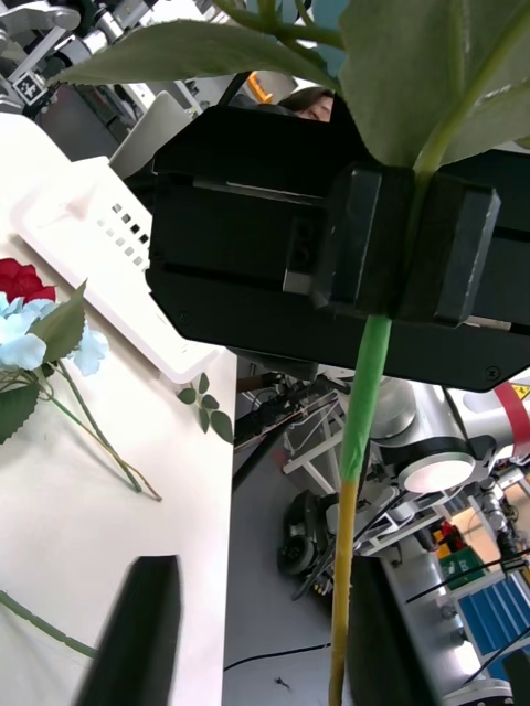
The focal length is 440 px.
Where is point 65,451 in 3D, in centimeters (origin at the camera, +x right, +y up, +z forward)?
(-21.4, -10.7, 46.9)

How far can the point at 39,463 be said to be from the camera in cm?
42.9

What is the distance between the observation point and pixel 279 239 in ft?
0.387

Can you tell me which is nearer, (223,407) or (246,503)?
(223,407)

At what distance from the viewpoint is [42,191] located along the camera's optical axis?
1.984ft

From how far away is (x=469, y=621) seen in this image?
13.098ft

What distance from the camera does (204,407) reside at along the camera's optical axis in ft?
2.647

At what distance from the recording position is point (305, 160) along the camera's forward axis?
0.377ft

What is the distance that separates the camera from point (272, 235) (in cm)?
11.8

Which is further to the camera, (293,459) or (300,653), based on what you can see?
(293,459)

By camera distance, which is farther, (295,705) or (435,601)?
(435,601)

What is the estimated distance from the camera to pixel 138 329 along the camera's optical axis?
76.4 cm

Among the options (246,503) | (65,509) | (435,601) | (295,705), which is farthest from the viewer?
(435,601)

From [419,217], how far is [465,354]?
0.067 meters

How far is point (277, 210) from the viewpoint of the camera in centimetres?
11.6

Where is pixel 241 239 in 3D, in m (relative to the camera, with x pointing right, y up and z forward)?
(-0.006, 0.031, 0.119)

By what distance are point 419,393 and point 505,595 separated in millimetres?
4682

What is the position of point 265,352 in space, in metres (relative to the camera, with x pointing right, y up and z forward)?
(0.001, 0.000, 0.132)

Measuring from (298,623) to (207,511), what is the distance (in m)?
1.824

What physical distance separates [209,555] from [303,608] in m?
1.937

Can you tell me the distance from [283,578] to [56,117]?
371.4 centimetres

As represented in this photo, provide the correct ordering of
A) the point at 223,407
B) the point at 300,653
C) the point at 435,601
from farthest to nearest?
the point at 435,601 > the point at 300,653 > the point at 223,407

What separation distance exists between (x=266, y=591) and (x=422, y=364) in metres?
2.199
